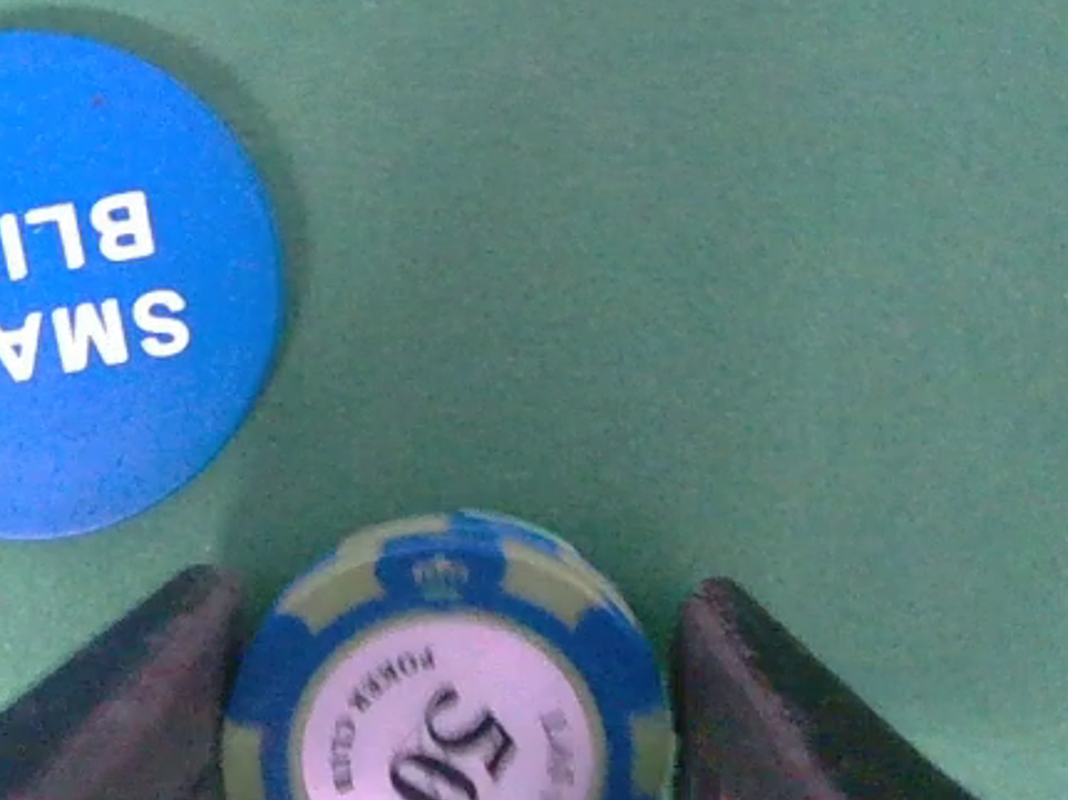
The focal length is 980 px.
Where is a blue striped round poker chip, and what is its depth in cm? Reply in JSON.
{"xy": [445, 706], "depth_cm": 8.4}
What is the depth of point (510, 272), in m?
0.096
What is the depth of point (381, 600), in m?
0.085
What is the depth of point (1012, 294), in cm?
9.7
